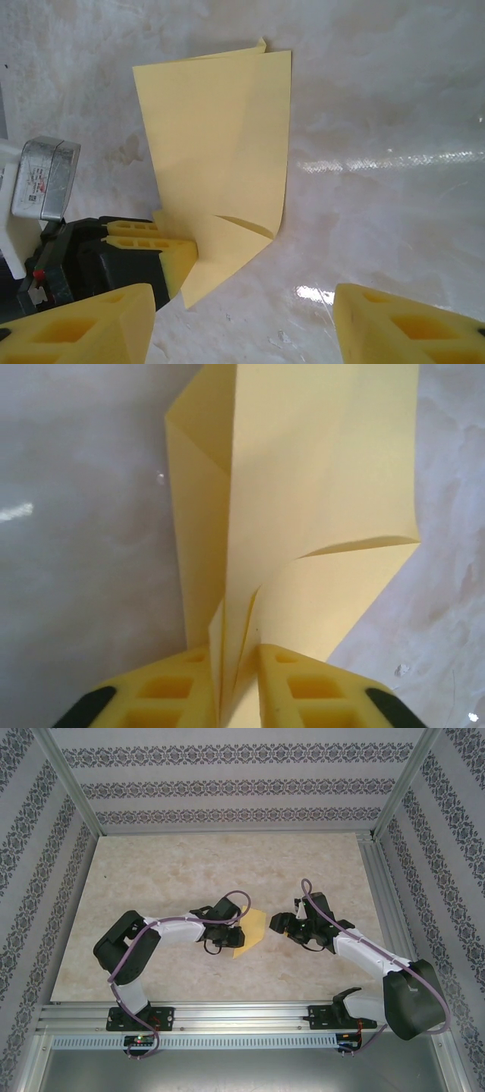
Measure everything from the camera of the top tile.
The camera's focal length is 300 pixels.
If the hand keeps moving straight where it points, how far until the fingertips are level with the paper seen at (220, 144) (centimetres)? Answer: Approx. 12 cm.
